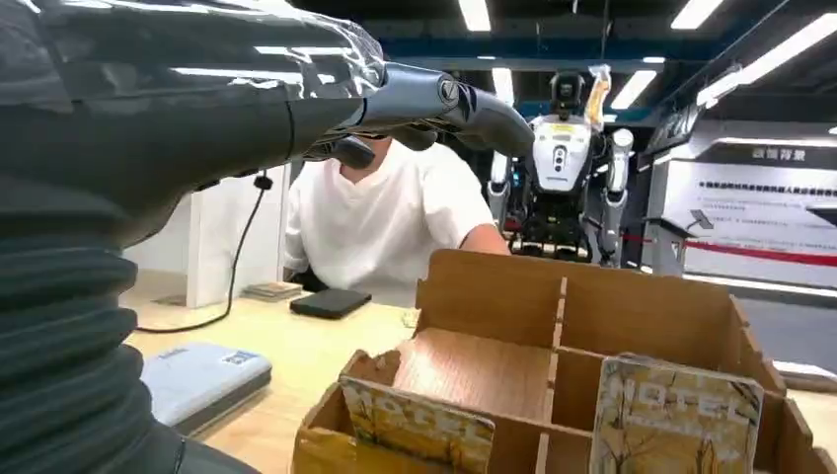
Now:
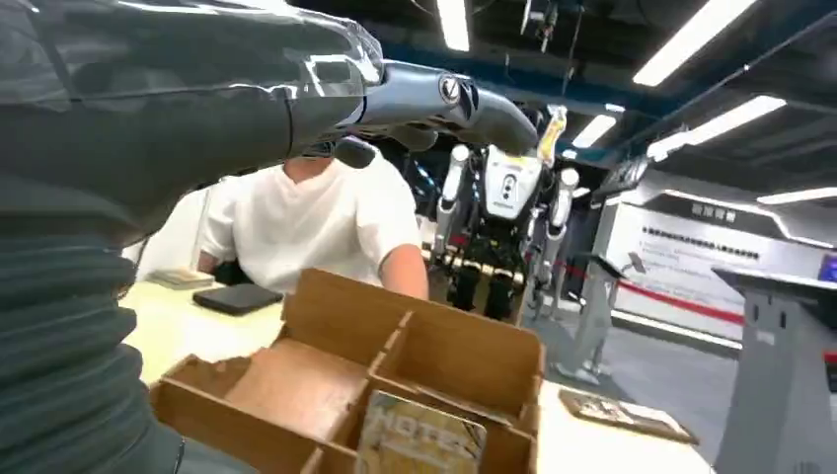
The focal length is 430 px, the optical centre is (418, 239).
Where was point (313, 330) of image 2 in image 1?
[452, 314]
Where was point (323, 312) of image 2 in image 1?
[462, 293]
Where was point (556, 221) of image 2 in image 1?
[614, 187]
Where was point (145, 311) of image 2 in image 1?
[251, 324]
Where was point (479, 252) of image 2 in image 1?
[538, 230]
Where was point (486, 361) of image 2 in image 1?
[662, 321]
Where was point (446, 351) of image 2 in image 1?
[612, 315]
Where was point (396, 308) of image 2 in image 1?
[540, 277]
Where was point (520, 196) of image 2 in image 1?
[573, 166]
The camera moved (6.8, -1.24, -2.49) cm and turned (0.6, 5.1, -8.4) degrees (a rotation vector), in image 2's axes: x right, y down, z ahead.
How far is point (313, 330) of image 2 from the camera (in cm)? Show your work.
In image 1: (452, 314)
Lens distortion: small
Corrected for the turn = (452, 314) rotated by (-0.6, -5.1, 8.4) degrees = (402, 320)
Disparity in x = 402 - 313 = 89 px
Pixels from centre = 402 - 418 = -16 px
Depth = (focal length * move right - pixels from centre * move ahead) / disparity = (430 * 6.8 - (-16) * (-2.49)) / 89 = (2924 - 39.84) / 89 = 2884.16 / 89 = 32.4 cm
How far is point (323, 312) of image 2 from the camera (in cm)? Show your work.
In image 1: (462, 293)
Lens distortion: small
Corrected for the turn = (462, 293) rotated by (-0.6, -5.1, 8.4) degrees = (415, 300)
Disparity in x = 415 - 323 = 92 px
Pixels from centre = 415 - 418 = -3 px
Depth = (focal length * move right - pixels from centre * move ahead) / disparity = (430 * 6.8 - (-3) * (-2.49)) / 92 = (2924 - 7.47) / 92 = 2916.53 / 92 = 31.7 cm
